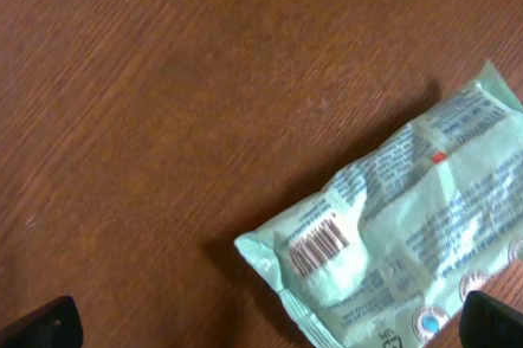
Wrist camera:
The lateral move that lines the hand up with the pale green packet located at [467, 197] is 0.07 m right.
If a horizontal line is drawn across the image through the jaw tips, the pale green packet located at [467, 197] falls above it.
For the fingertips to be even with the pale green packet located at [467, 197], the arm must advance 0.05 m.
